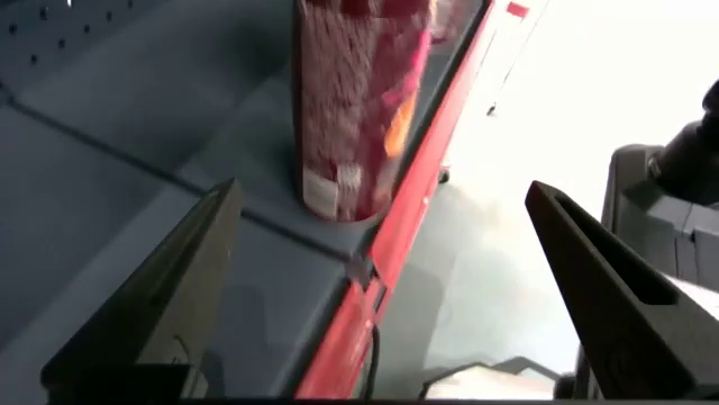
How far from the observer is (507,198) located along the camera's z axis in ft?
4.842

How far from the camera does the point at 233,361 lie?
0.197 meters

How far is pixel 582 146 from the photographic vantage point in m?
1.611

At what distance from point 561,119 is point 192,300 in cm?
192.3

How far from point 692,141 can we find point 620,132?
4.917ft

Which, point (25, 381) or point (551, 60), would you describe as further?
point (551, 60)

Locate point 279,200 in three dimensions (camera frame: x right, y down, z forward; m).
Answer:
(-0.054, -0.007, 0.256)

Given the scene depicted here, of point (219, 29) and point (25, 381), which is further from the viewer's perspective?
point (219, 29)

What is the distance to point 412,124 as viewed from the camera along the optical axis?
309 millimetres

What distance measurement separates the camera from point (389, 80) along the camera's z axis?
165mm

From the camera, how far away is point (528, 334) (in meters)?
1.184

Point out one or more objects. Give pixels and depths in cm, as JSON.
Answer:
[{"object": "can", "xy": [354, 113], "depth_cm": 17.7}]

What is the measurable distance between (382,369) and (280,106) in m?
0.949

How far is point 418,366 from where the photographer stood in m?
1.101

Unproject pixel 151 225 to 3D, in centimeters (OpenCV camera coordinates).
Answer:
(-13.1, 1.0, 23.6)

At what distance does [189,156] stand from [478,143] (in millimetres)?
1529

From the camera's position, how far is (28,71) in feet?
0.924

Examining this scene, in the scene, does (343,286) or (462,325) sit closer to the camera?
(343,286)
